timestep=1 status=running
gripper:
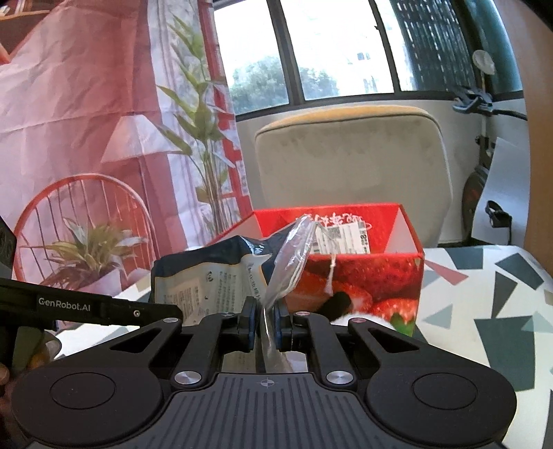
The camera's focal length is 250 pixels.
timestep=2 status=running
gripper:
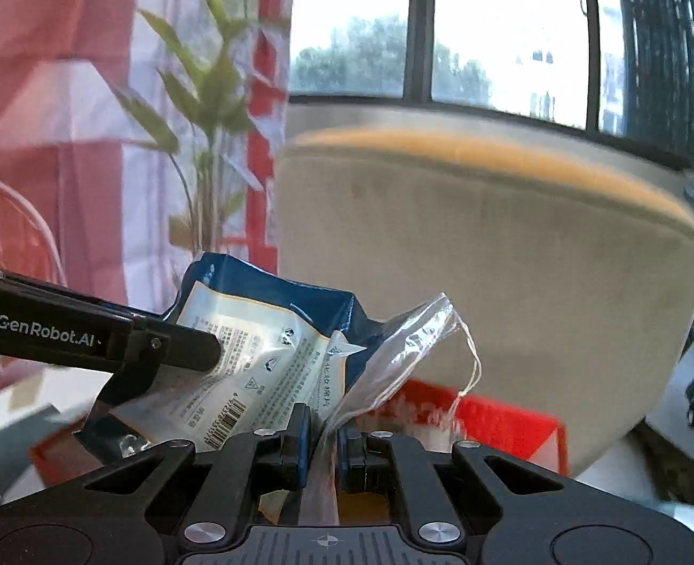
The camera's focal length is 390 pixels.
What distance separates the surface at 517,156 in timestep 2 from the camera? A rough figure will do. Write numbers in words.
Twenty-seven centimetres.

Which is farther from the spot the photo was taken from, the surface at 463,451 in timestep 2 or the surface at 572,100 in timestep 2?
The surface at 572,100 in timestep 2.

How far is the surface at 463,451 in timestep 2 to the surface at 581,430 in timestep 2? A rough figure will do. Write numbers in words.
Thirty-nine centimetres.

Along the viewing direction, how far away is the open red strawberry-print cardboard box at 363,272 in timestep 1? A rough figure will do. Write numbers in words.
Twenty-nine centimetres.

